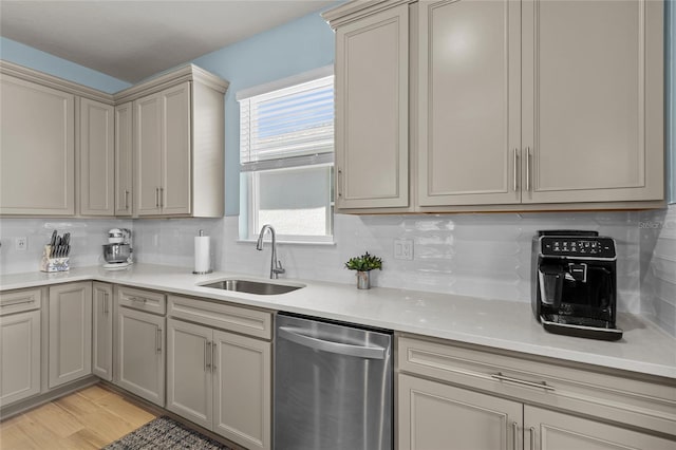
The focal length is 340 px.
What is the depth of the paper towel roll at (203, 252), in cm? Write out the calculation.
Opposite edges: (202, 235), (202, 273)
Real size ≈ 30.8 cm
Apparent size = 273 − 235 = 38 px
Depth = focal length × real size / apparent size = 340 × 30.8 / 38 = 275.6 cm
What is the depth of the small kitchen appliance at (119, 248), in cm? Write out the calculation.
Opposite edges: (117, 228), (117, 268)
Real size ≈ 37.1 cm
Apparent size = 268 − 228 = 40 px
Depth = focal length × real size / apparent size = 340 × 37.1 / 40 = 315.4 cm
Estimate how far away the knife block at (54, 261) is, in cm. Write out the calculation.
Opposite edges: (42, 262), (69, 262)
Real size ≈ 23.0 cm
Apparent size = 69 − 42 = 27 px
Depth = focal length × real size / apparent size = 340 × 23.0 / 27 = 289.6 cm
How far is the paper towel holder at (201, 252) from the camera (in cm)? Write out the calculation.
Opposite edges: (202, 229), (202, 274)
Real size ≈ 35.2 cm
Apparent size = 274 − 229 = 45 px
Depth = focal length × real size / apparent size = 340 × 35.2 / 45 = 266.0 cm
